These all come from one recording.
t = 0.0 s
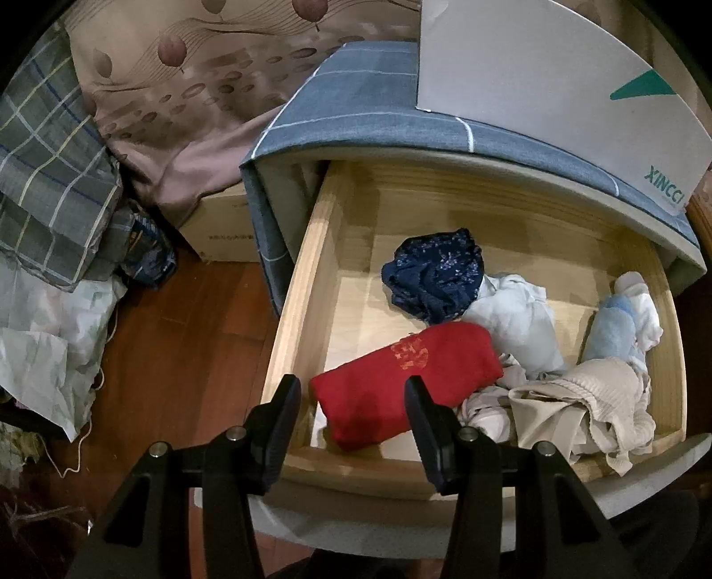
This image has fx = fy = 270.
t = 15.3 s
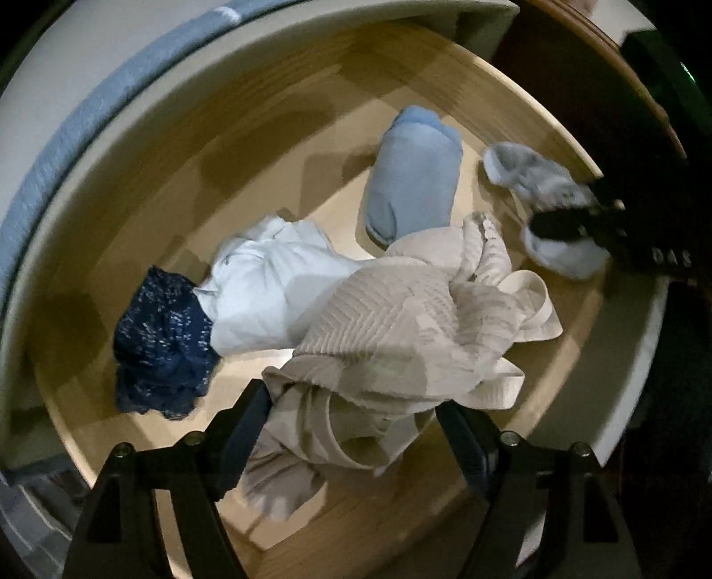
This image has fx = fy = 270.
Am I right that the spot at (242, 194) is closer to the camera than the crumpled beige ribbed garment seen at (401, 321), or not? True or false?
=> False
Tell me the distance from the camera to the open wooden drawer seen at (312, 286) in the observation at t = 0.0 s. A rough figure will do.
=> 175mm
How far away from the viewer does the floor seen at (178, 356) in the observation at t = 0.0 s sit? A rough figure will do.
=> 575mm
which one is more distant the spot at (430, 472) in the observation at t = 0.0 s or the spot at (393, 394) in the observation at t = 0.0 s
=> The spot at (393, 394) in the observation at t = 0.0 s
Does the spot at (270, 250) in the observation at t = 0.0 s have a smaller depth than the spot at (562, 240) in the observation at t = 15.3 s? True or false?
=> False
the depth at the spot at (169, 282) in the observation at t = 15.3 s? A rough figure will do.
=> 136mm
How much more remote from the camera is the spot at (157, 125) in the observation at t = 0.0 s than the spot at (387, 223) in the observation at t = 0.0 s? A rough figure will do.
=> 108mm
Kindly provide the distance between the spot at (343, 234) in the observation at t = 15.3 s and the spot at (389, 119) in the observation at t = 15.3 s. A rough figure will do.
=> 121mm
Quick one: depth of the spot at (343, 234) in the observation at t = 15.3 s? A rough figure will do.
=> 181mm
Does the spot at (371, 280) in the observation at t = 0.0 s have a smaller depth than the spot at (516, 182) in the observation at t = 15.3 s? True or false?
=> False
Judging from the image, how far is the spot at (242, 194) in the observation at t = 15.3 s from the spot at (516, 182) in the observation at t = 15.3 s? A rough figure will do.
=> 200mm
